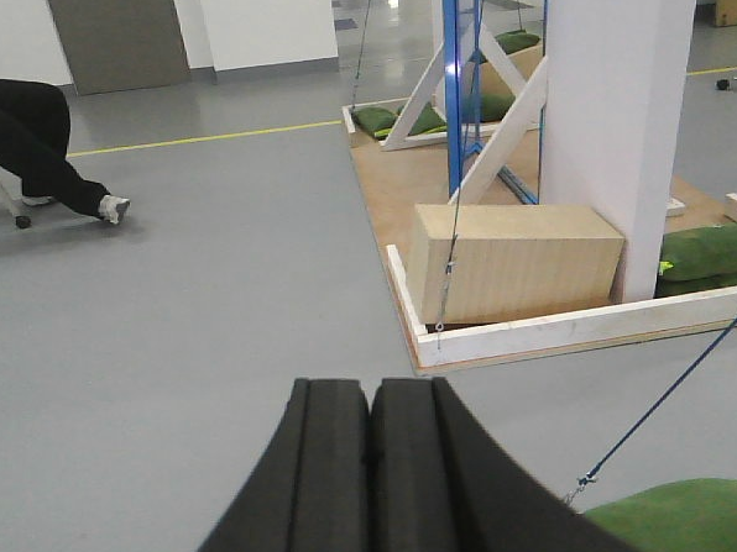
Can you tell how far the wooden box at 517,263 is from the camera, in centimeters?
150.5
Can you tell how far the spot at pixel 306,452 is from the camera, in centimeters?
10.2
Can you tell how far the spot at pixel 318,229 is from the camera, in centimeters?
235.2
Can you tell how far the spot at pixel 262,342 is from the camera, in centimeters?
172.7
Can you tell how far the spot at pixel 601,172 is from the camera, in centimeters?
159.5
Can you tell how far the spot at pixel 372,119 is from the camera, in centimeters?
327.0
